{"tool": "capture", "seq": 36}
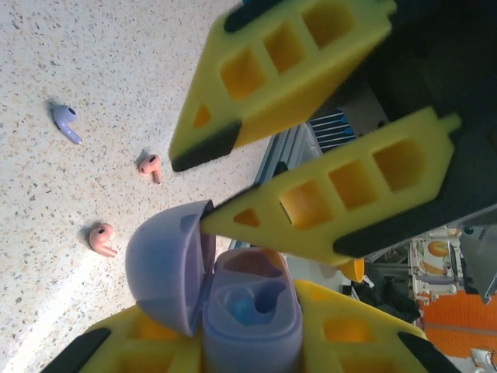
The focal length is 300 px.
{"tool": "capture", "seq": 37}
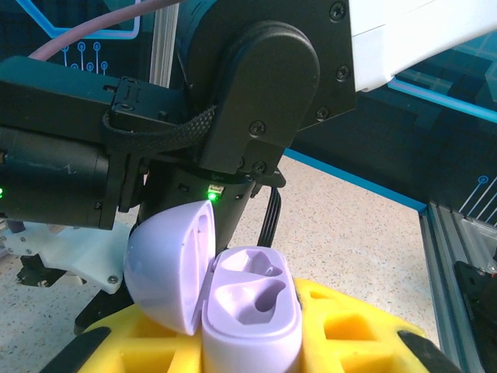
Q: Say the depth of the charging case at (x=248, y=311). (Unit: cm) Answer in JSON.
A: {"value_cm": 6.5}
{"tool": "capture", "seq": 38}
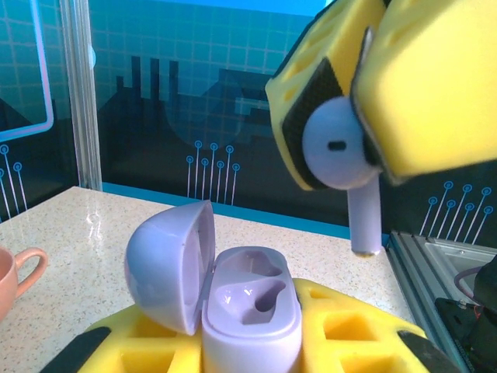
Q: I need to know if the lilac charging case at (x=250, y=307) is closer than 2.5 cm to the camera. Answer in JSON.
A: {"value": false}
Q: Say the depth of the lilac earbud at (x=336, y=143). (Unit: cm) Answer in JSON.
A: {"value_cm": 4.9}
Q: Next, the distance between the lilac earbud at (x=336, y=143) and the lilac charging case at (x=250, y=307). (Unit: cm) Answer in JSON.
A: {"value_cm": 3.7}
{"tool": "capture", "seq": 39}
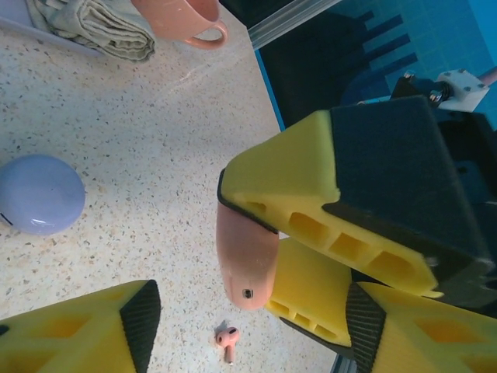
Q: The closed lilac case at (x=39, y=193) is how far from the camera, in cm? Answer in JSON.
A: {"value_cm": 17.2}
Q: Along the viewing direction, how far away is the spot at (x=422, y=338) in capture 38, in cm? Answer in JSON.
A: {"value_cm": 5.8}
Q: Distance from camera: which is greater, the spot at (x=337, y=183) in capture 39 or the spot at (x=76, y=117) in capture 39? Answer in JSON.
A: {"value": "spot at (x=76, y=117) in capture 39"}
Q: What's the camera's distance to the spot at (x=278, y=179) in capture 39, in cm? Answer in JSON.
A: {"value_cm": 8.2}
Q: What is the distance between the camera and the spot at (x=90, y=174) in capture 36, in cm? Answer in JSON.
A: {"value_cm": 26.0}
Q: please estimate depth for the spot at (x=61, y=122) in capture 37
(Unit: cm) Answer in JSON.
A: {"value_cm": 11.5}
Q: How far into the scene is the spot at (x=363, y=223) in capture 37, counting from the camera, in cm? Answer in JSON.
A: {"value_cm": 52.6}
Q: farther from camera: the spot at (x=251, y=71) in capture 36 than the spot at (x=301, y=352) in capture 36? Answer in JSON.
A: {"value": true}
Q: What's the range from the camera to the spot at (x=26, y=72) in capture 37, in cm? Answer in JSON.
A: {"value_cm": 11.5}
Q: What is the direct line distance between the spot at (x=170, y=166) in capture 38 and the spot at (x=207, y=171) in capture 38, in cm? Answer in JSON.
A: {"value_cm": 9.2}
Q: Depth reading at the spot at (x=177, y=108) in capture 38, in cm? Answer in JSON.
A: {"value_cm": 66.5}
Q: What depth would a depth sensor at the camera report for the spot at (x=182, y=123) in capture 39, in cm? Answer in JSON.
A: {"value_cm": 35.3}
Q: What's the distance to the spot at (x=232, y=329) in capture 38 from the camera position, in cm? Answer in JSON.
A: {"value_cm": 5.4}
